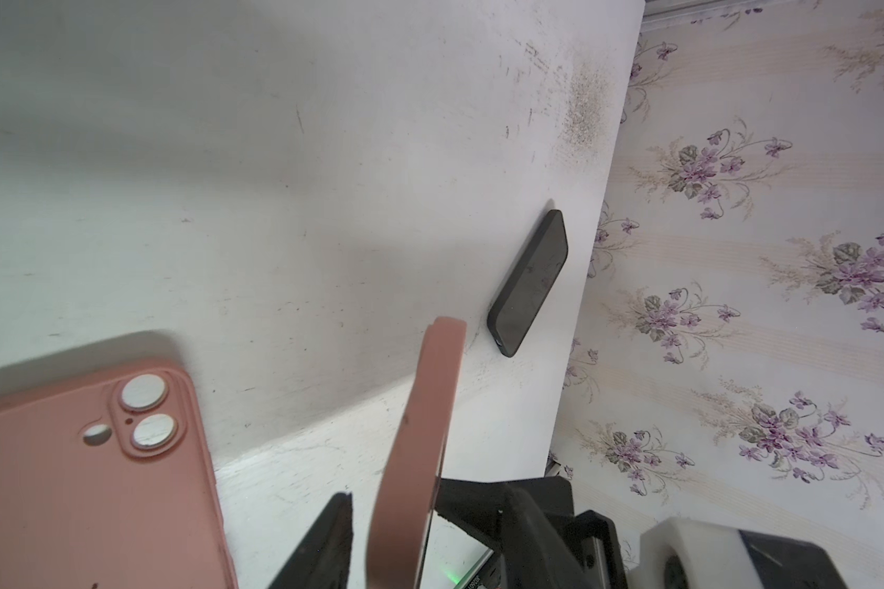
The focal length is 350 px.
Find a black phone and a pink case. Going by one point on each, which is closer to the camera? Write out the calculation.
Black phone: pixel (538, 269), depth ≈ 38.2 cm
Pink case: pixel (79, 535), depth ≈ 13.8 cm
Comparison: 13.8 < 38.2
Closer: pink case
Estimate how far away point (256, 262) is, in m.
0.165
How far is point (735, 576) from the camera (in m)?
0.114
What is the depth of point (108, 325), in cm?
13.1
